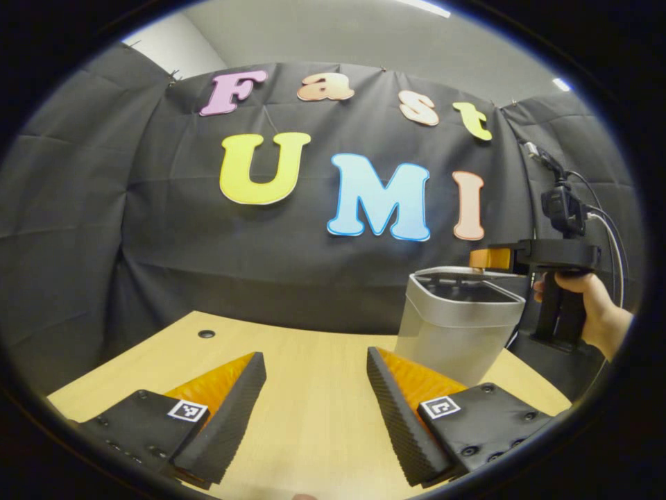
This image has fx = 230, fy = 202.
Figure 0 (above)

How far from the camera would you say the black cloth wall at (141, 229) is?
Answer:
Approximately 27.8 inches
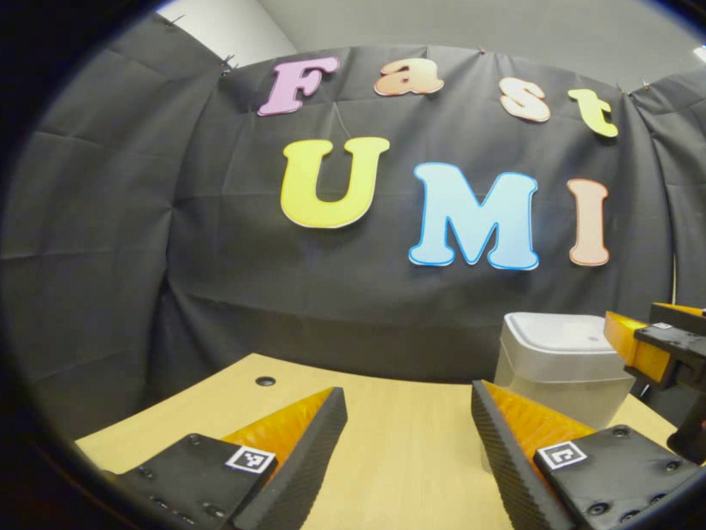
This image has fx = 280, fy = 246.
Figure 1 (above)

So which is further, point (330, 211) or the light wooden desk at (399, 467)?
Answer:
Point (330, 211)
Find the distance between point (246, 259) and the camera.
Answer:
Approximately 33.7 inches
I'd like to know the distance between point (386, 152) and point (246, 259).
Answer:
Approximately 22.8 inches
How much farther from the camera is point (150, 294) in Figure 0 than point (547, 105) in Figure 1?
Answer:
4.2 inches
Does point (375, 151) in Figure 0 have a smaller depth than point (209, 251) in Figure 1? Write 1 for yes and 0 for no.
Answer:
1
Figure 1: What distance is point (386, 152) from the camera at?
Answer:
Approximately 29.7 inches
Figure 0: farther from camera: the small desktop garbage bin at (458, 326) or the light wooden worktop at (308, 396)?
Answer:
The light wooden worktop
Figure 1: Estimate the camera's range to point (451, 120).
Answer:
Approximately 28.1 inches
